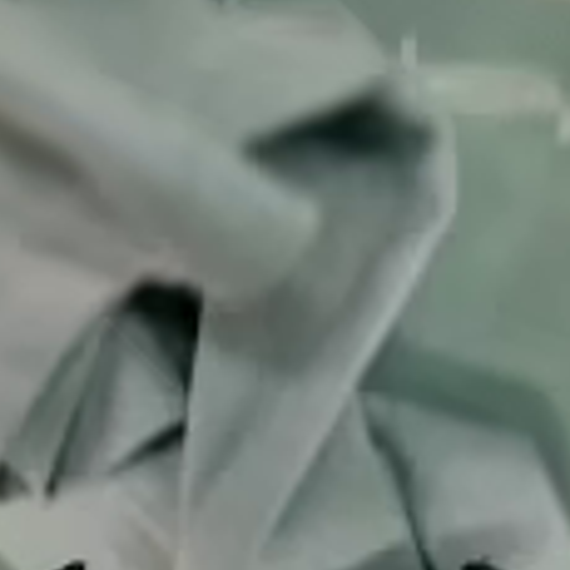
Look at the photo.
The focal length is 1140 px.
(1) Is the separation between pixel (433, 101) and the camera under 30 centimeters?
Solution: yes
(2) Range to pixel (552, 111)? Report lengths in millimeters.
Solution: about 206 millimeters
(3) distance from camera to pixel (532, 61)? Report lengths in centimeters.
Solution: about 20.3 centimeters
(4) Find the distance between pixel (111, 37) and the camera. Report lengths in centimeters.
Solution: about 23.7 centimeters
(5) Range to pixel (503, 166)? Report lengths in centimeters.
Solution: about 21.5 centimeters
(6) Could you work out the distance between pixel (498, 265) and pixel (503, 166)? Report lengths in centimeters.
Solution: about 2.0 centimeters
